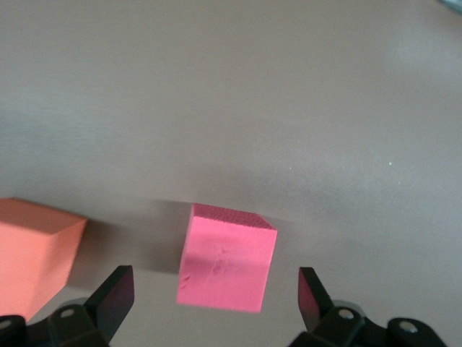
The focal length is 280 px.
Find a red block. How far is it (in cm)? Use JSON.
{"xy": [227, 257], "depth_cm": 19.0}
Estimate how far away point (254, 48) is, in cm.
24.4
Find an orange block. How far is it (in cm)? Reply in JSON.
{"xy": [32, 249], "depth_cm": 17.2}
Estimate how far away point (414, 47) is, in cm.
26.6
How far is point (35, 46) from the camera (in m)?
0.219
